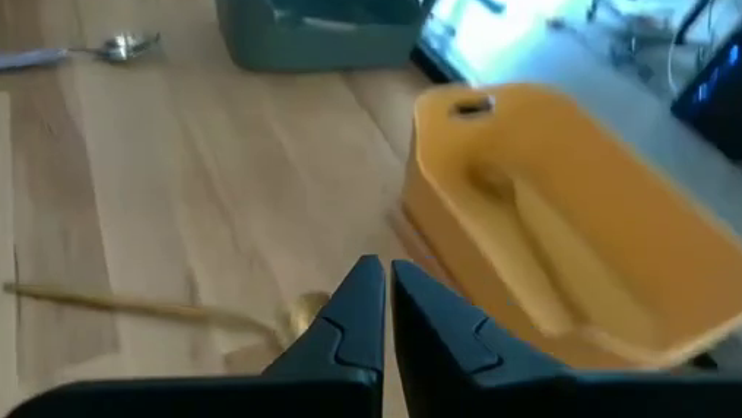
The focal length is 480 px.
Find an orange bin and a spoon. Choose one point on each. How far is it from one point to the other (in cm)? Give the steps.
Orange bin: pixel (574, 244), depth ≈ 35.4 cm
Spoon: pixel (124, 47), depth ≈ 40.4 cm
Difference in the image plane ≈ 39.8 cm
Depth difference = 40.4 - 35.4 = 5.0 cm
Total distance = sqrt(difference in the image plane^2 + depth difference^2) = sqrt(39.8^2 + 5.0^2) = 40.1 cm
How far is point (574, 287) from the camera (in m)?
0.32
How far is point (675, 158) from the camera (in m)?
2.20
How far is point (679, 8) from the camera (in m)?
3.25
